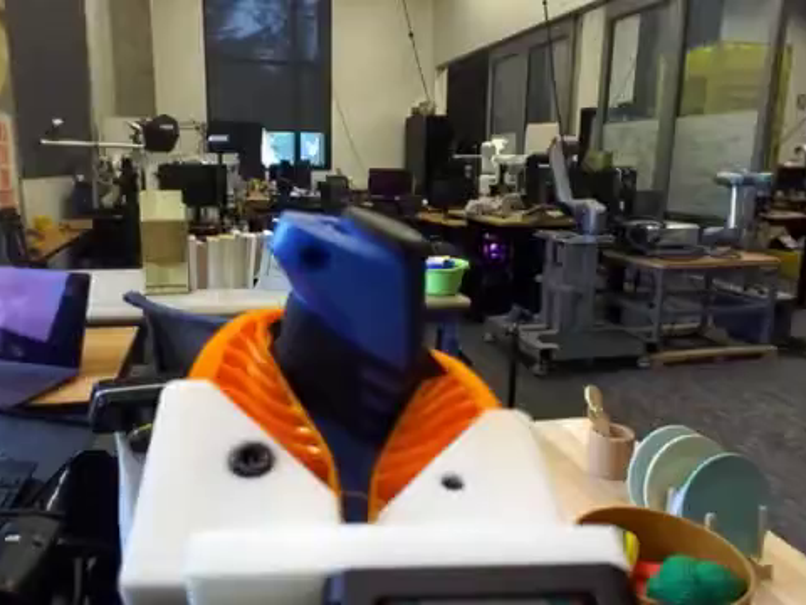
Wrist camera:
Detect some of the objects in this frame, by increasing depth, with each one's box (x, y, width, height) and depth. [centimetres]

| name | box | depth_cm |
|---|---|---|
| wooden bowl | [578, 506, 179, 99] | 57.0 |
| pastel plate | [678, 454, 93, 104] | 63.6 |
| pastel plate | [643, 434, 79, 77] | 67.9 |
| pastel plate | [626, 425, 69, 81] | 69.4 |
| wooden utensil cup | [588, 424, 47, 57] | 83.0 |
| black monitor | [156, 163, 69, 44] | 491.1 |
| black monitor | [427, 158, 53, 52] | 610.1 |
| black monitor | [368, 168, 45, 30] | 660.6 |

